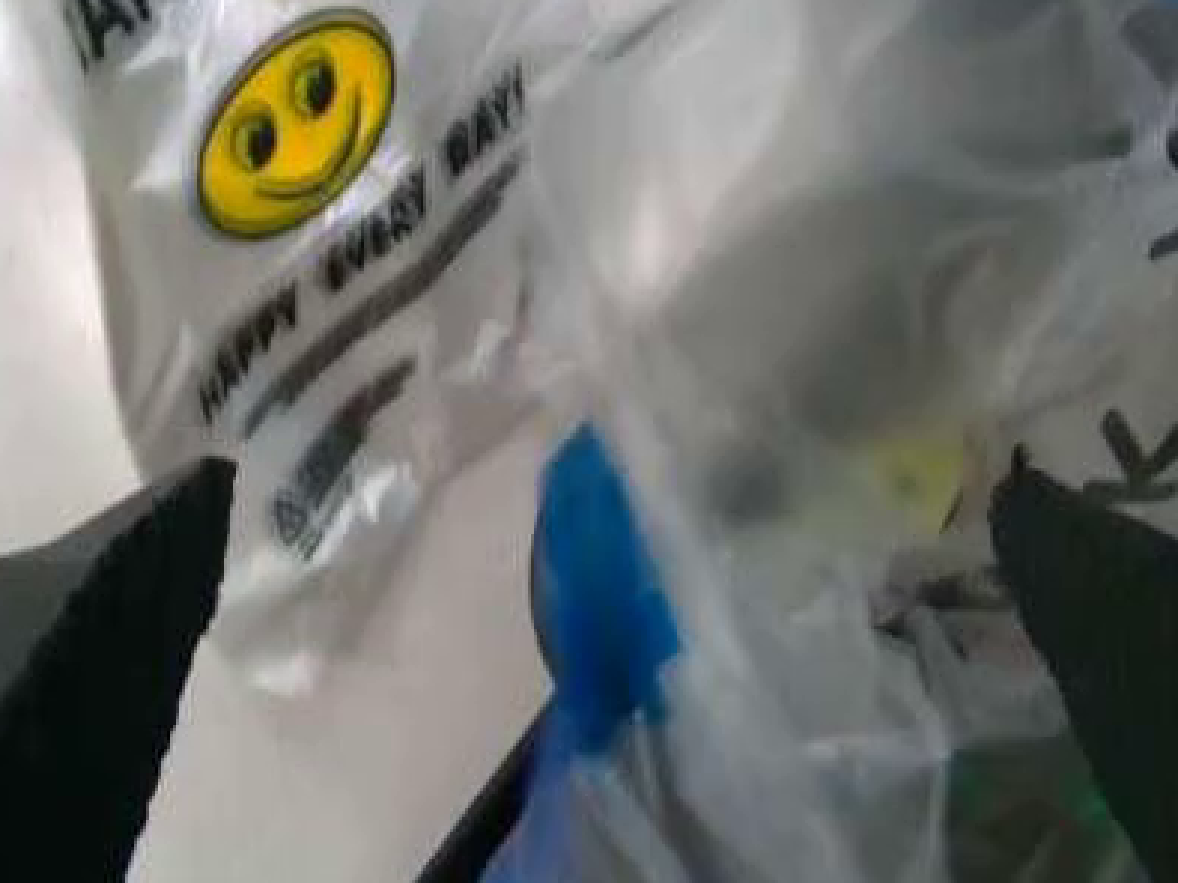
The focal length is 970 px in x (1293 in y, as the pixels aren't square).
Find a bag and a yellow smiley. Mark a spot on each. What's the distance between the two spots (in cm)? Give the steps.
Bag: at (299, 31), depth ~ 46.3 cm
Yellow smiley: at (299, 120), depth ~ 46.9 cm
Gap across the image ~ 3.1 cm
Depth gap = 46.9 - 46.3 = 0.6 cm
Straight-line distance = sqrt(gap across the image**2 + depth gap**2) = sqrt(3.1**2 + 0.6**2) = 3.2 cm
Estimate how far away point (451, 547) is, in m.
0.572
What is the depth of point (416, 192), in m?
0.491
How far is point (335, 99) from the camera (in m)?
0.471
